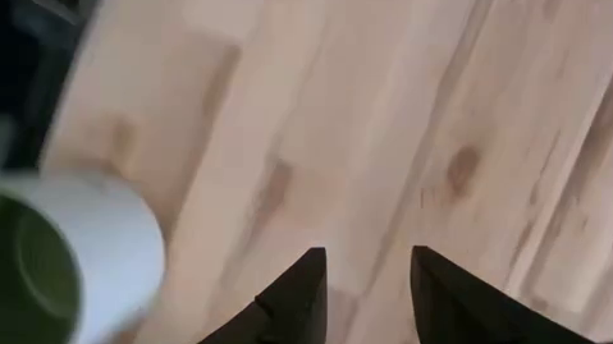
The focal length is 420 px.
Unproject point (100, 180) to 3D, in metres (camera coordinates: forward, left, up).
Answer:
(0.248, 0.119, -0.006)

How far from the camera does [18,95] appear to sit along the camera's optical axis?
10.64 inches

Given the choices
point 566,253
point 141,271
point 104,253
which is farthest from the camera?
point 566,253

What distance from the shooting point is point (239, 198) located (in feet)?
0.871

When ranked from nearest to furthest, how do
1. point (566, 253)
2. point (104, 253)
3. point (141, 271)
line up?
point (104, 253) < point (141, 271) < point (566, 253)

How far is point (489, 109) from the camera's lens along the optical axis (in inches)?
10.07

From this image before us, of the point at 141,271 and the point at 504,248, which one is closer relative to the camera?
the point at 141,271

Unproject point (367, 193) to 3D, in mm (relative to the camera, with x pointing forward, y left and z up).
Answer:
(261, -39, -14)

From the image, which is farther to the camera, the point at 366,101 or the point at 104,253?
the point at 366,101

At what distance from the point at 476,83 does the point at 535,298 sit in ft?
0.469

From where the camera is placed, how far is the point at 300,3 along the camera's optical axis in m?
0.262

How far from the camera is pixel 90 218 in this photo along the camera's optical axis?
0.199 metres

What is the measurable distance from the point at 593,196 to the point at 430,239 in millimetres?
107

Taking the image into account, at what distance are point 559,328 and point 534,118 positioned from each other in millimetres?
225

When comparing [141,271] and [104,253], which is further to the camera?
[141,271]

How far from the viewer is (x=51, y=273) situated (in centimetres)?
26.8

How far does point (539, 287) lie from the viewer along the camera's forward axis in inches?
10.02

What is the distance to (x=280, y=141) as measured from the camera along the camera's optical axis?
0.264 metres

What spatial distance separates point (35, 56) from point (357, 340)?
268mm

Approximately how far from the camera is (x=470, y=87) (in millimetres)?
256

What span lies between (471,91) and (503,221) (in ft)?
0.279

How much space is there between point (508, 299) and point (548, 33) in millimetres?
240

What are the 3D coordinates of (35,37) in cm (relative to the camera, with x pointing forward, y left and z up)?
(26.7, 16.4, 8.1)
